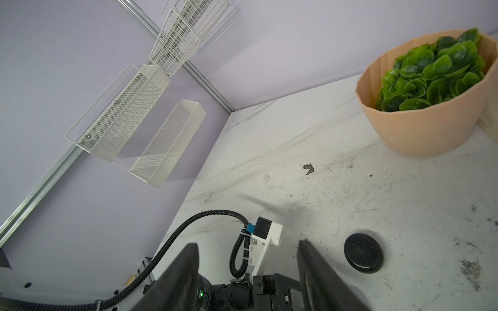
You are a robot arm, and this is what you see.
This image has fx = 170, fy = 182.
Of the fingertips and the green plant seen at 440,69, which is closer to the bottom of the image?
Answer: The fingertips are nearer the bottom of the image than the green plant seen at 440,69.
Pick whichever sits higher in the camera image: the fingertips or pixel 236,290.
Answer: The fingertips are higher in the camera image.
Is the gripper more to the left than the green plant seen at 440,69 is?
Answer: Yes
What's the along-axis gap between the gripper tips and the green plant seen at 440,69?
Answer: 0.169 metres ahead.
